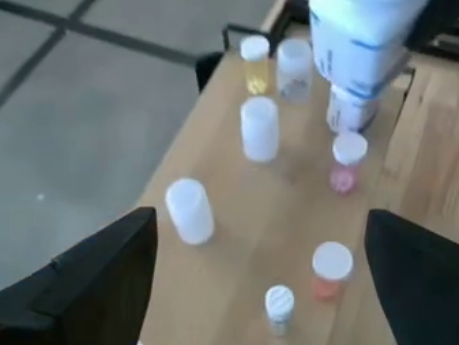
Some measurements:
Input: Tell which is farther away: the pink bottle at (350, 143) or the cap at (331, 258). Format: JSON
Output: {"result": "pink bottle"}
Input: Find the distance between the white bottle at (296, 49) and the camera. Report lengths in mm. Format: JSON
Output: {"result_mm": 413}
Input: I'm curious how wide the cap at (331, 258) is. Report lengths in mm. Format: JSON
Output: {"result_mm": 26}
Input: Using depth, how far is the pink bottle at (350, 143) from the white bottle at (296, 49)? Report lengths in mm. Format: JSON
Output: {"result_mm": 115}
